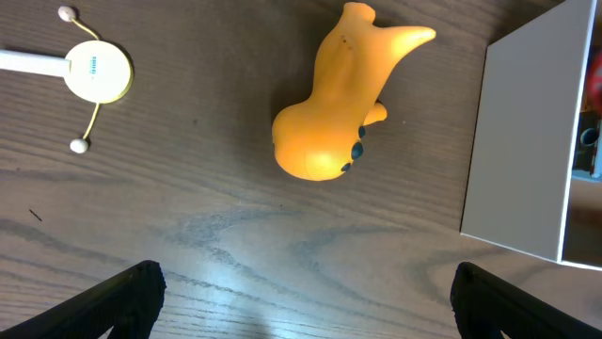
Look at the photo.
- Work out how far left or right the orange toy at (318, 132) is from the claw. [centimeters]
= 1.1 right
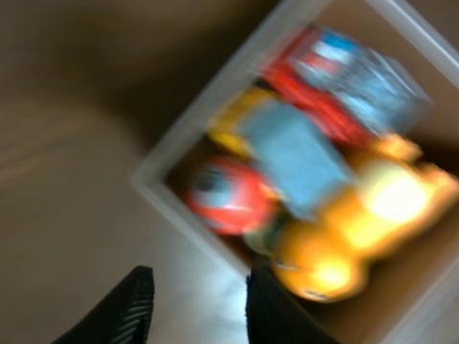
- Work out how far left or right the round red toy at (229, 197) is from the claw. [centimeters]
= 2.5 right
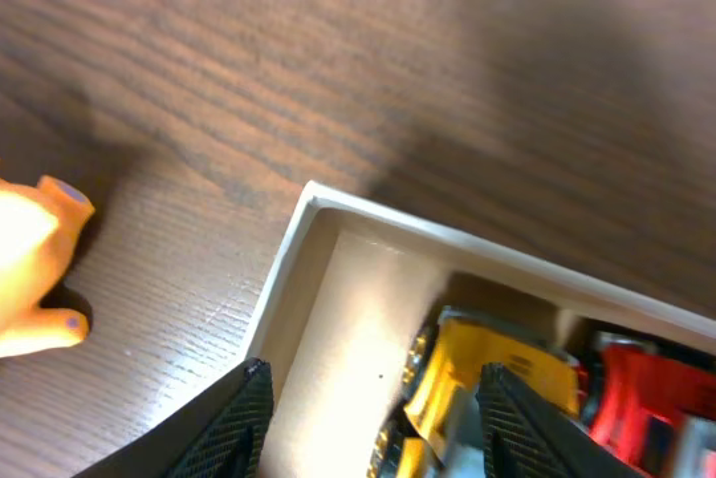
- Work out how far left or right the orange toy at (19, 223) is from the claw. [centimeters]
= 12.2 left
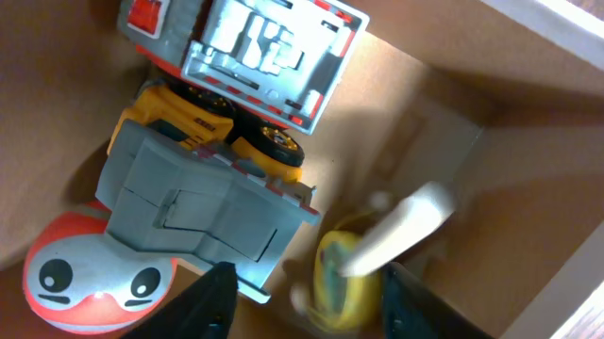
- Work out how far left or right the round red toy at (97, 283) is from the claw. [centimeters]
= 8.0 left
